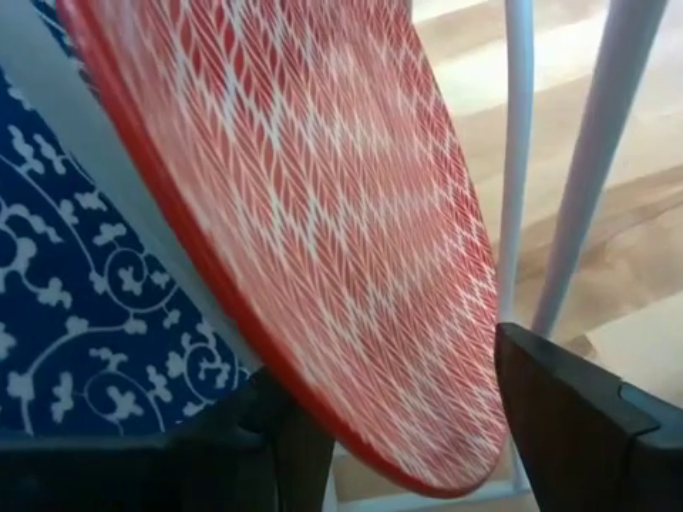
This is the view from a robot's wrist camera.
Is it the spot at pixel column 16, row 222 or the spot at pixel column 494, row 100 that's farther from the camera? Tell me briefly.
The spot at pixel column 494, row 100.

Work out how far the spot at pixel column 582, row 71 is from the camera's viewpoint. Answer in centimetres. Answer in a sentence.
Its depth is about 25.3 cm.

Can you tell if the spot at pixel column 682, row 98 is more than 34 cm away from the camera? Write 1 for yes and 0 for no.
0

